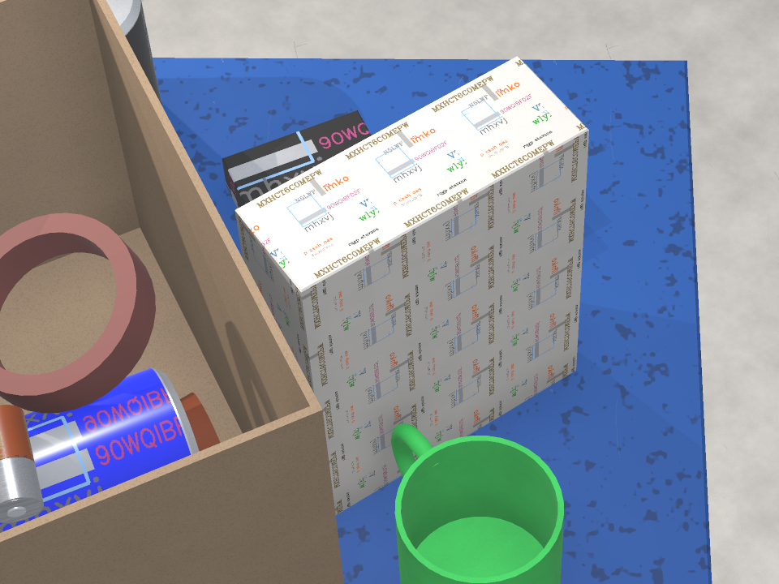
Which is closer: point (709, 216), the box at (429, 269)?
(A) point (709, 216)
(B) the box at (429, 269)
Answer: (B) the box at (429, 269)
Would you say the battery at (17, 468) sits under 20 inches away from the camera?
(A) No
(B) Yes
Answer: (A) No
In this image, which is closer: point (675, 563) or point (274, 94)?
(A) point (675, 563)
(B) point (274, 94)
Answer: (A) point (675, 563)
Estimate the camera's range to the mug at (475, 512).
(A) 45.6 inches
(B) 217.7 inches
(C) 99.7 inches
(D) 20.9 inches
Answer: (A) 45.6 inches
